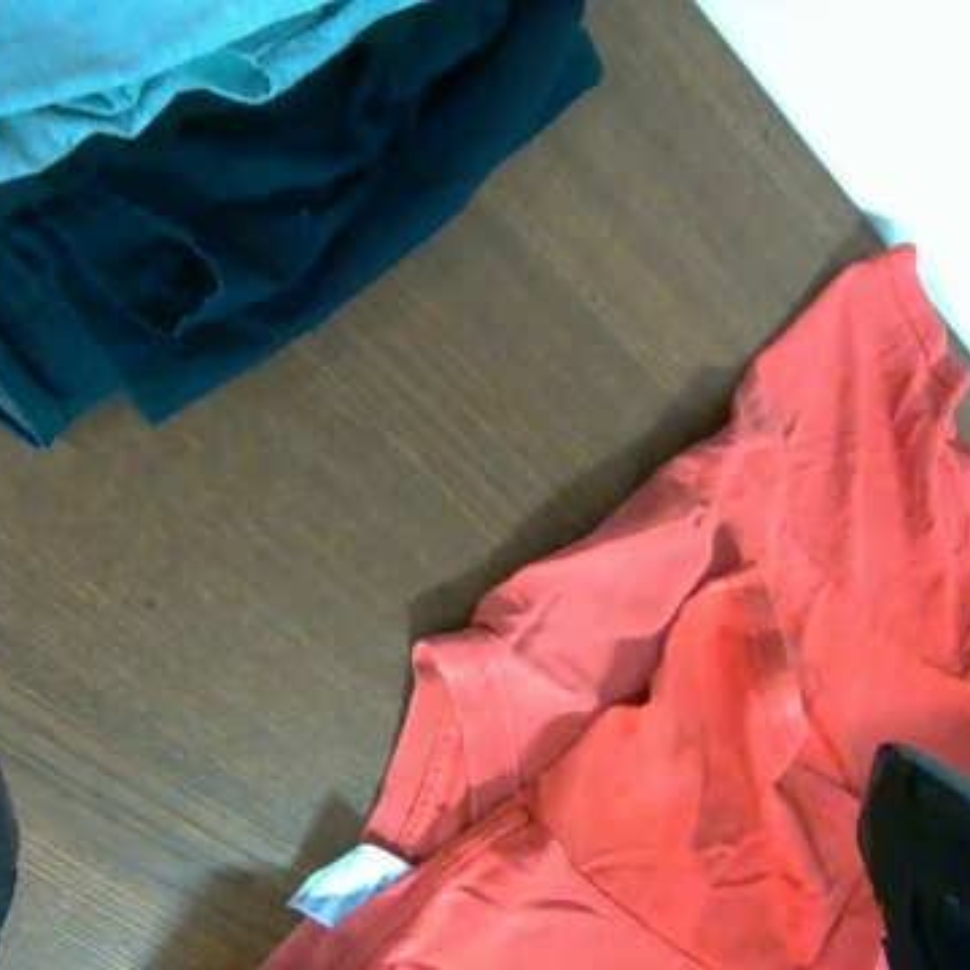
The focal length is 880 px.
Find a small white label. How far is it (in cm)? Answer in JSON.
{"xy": [367, 871], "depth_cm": 32.0}
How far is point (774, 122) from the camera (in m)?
0.41
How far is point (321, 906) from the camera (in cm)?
31.4
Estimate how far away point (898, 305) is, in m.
0.43
